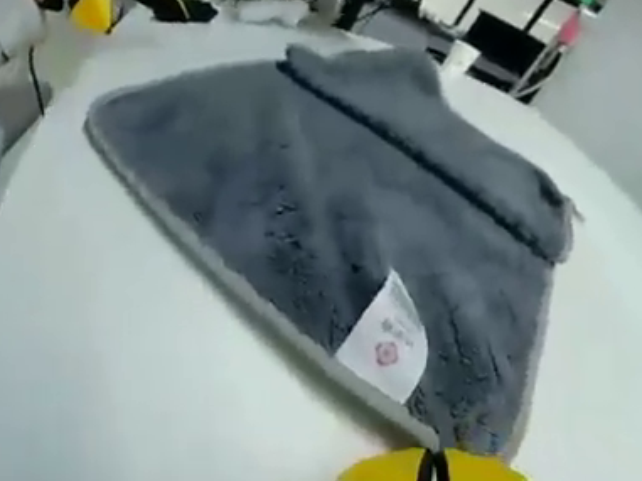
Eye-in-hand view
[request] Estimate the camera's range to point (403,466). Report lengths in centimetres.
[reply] 8.0 centimetres.
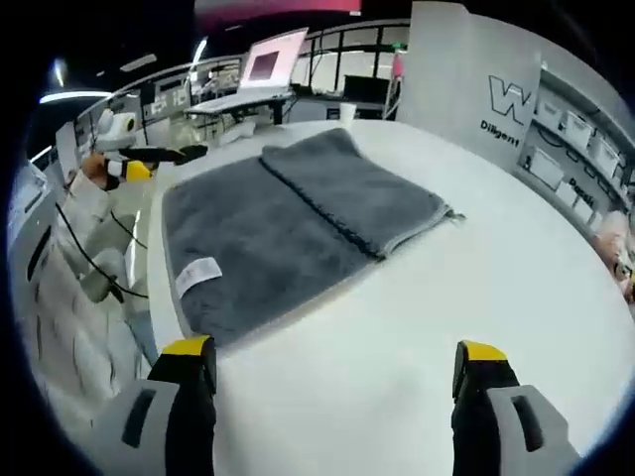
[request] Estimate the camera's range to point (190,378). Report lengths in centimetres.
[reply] 5.6 centimetres.
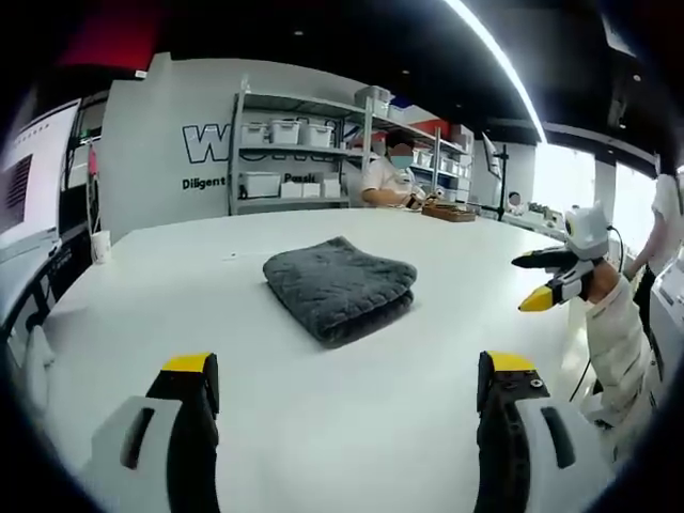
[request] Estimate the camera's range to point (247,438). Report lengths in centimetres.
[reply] 12.1 centimetres.
